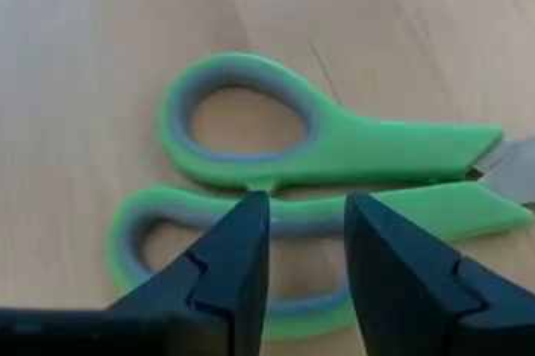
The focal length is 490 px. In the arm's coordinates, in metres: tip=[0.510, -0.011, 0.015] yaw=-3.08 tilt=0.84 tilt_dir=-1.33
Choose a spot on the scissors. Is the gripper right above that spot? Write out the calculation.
Scissors: at (476, 174)
Where the gripper would land: (315, 229)
Error right in the picture ~ 0.041 m
Error up in the picture ~ 0.011 m
Picture right, in the arm's axes = (cos(yaw), sin(yaw)) = (cos(-3.08), sin(-3.08)) = (-0.998, -0.062)
Picture up, in the arm's axes = (-sin(yaw), cos(yaw)) = (0.062, -0.998)
Move = error right * picture right + error up * picture up = 0.041 * (-0.998, -0.062) + 0.011 * (0.062, -0.998) = (-0.040, -0.014) m
Goal = tip + move = (0.510, -0.011) + (-0.040, -0.014) = (0.470, -0.025) m
Length of the move = sqrt((-0.040)**2 + (-0.014)**2) = 0.042 m
Lined up (within 0.02 m)? 0.042 >= 0.02, so no
